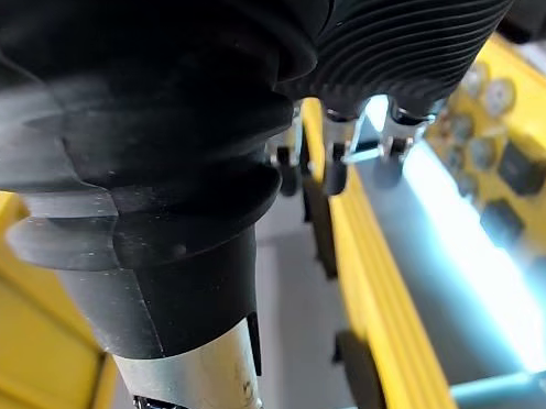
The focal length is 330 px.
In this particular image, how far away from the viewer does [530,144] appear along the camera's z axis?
679 mm

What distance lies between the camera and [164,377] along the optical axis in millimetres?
80

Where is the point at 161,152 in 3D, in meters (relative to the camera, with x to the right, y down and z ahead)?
(-0.018, -0.008, 0.056)

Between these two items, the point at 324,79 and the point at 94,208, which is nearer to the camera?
the point at 94,208

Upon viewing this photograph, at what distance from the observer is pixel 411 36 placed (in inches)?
3.35

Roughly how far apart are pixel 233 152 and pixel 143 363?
0.056 m

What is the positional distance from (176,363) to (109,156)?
0.052 metres

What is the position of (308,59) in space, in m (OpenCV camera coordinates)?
(0.008, -0.031, 0.074)

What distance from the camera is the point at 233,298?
0.080 metres

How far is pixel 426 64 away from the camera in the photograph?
0.094 m

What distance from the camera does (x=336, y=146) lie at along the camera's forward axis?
163 millimetres

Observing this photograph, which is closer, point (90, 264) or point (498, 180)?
point (90, 264)

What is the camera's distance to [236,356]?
0.088m

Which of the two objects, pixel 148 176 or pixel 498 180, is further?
pixel 498 180

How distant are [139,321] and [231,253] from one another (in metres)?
0.025

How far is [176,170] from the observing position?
0.193ft

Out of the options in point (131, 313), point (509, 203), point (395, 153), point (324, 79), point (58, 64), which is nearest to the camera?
point (58, 64)

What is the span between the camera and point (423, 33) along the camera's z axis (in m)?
0.084

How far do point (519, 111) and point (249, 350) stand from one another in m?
0.836

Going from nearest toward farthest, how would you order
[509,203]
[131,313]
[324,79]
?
1. [131,313]
2. [324,79]
3. [509,203]

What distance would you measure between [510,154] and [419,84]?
792 millimetres

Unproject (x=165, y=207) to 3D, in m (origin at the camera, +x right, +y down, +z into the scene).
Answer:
(-0.019, 0.001, 0.062)

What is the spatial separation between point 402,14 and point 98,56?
65 millimetres
